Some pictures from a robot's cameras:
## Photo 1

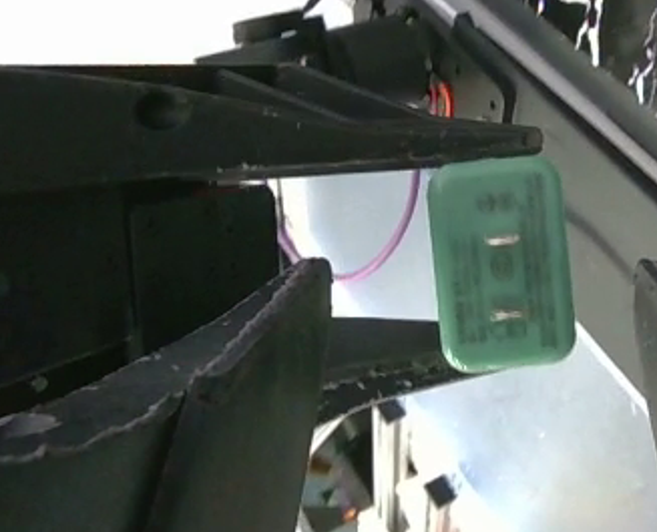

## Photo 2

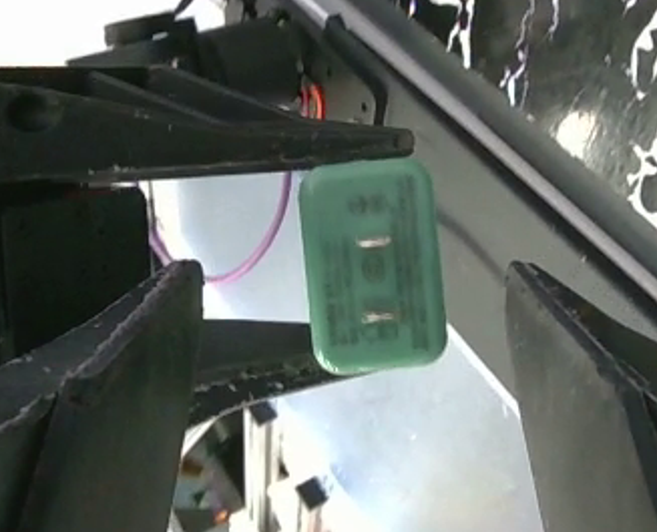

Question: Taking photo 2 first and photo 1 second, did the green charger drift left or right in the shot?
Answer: right

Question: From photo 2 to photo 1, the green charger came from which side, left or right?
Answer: left

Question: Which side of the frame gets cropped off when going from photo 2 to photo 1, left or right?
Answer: right

